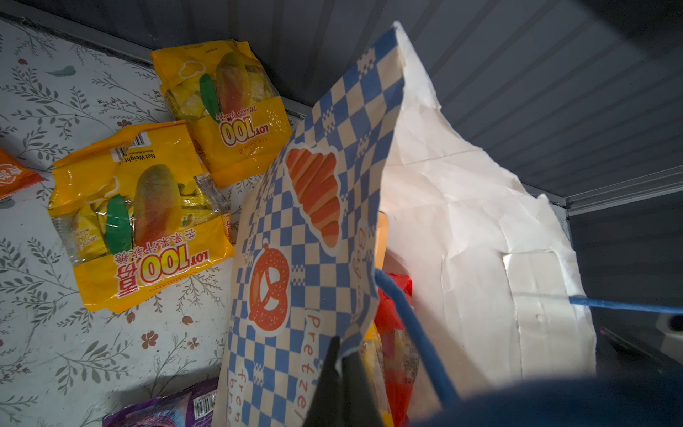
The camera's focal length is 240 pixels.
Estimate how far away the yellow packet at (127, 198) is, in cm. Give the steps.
Physical size: about 15.9 cm
Edge pixels: (100, 141), (169, 284)
Apparent size = sqrt((169 - 100)^2 + (284 - 141)^2) = 159 px
Distance from the camera = focal length * physical size / apparent size = 240 * 15.9 / 159 = 24.0 cm
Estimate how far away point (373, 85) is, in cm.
10.1
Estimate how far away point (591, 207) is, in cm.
63.1
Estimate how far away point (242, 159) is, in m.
0.333
